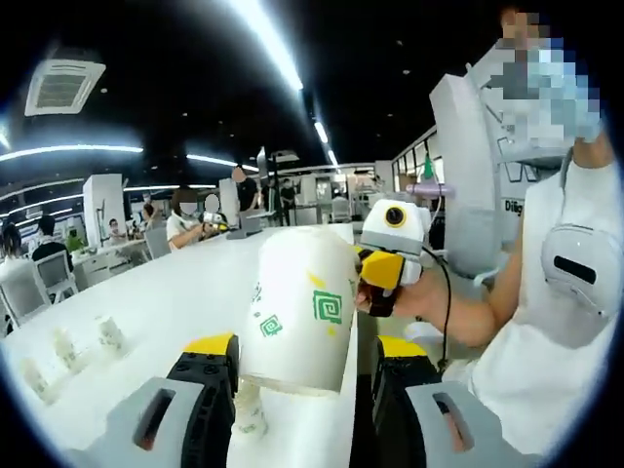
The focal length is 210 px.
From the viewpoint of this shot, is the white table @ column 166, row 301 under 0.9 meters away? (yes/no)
Yes.

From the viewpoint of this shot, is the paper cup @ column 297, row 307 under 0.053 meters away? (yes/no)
No.

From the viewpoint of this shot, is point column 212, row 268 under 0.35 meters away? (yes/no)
No.

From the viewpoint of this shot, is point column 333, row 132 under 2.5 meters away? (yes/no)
No.

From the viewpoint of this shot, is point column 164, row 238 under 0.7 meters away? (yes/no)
No.

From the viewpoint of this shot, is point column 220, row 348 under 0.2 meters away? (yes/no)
Yes.

